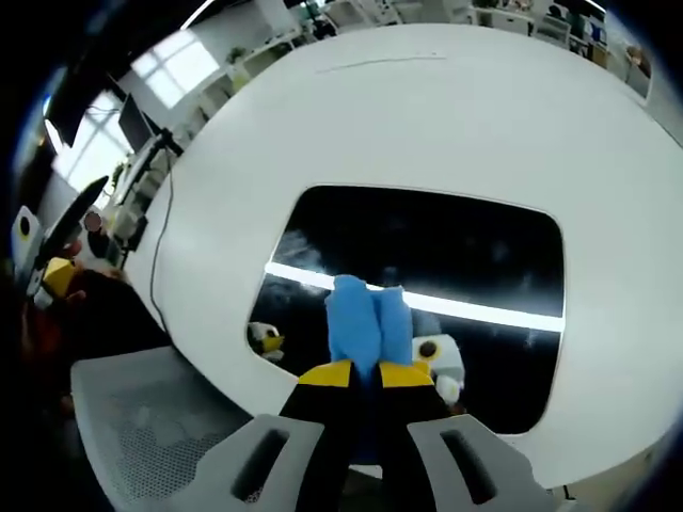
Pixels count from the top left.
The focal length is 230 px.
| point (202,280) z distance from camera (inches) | 8.5 |
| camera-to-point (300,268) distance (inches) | 6.8 |
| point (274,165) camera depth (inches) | 9.9 |
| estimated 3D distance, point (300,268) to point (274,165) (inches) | 6.2 |
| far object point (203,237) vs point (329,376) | point (203,237) |
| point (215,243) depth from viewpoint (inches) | 9.2 |
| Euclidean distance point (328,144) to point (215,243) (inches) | 7.0 |
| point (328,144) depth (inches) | 9.2 |
